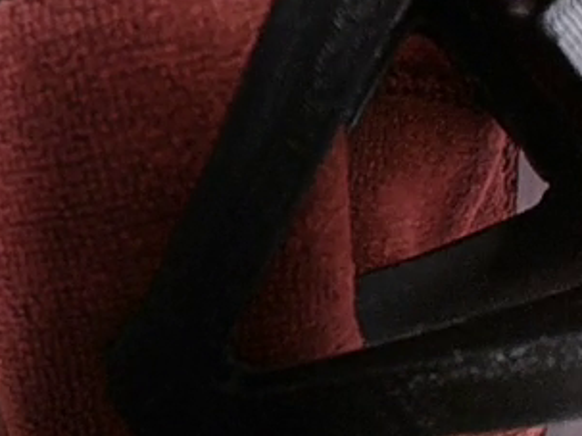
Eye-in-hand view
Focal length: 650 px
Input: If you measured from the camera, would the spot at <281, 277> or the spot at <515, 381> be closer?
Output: The spot at <515, 381>.
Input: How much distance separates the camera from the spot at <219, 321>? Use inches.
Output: 2.6 in.
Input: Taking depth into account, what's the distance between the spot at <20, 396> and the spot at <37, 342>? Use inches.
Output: 0.3 in.
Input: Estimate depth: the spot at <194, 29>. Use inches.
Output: 2.8 in.
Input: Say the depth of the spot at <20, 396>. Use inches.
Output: 2.9 in.
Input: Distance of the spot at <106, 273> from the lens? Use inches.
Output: 2.8 in.
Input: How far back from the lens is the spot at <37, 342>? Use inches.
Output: 2.9 in.
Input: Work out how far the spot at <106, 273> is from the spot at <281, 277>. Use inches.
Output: 0.8 in.
